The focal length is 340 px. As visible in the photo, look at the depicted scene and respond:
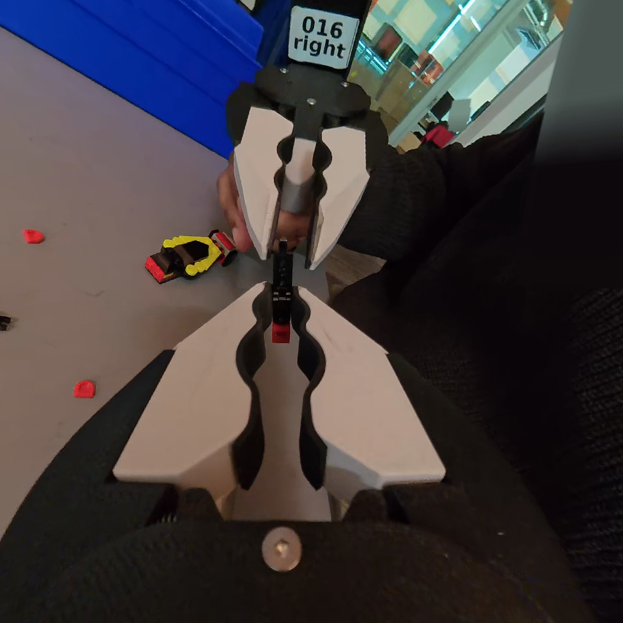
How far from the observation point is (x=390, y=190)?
0.338 metres

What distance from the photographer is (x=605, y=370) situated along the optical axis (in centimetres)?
17.4

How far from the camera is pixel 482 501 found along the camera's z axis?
6.2 centimetres

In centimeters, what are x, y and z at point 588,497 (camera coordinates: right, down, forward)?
(12.5, 8.6, 16.2)

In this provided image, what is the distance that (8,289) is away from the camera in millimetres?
155

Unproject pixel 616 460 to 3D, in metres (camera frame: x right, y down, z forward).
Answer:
(0.133, 0.066, 0.158)

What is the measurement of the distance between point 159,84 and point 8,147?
16.8cm

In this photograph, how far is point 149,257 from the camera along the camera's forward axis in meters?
0.214

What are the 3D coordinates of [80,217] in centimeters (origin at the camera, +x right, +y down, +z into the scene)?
(-15.2, -6.0, 20.9)

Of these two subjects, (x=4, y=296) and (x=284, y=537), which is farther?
(x=4, y=296)

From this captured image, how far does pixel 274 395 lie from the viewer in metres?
0.232

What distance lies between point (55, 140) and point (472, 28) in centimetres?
569.6

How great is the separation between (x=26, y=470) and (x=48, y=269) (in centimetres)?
10.6

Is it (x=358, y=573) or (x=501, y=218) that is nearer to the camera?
(x=358, y=573)

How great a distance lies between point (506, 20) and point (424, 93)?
2.976 ft

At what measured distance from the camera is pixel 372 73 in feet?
13.576

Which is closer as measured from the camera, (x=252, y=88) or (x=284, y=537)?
(x=284, y=537)

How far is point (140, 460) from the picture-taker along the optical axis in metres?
0.063

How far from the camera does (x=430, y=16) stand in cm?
457.5

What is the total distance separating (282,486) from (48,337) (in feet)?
0.486

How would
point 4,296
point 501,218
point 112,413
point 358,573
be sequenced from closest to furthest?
1. point 358,573
2. point 112,413
3. point 4,296
4. point 501,218

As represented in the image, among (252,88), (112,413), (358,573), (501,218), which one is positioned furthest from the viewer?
(501,218)
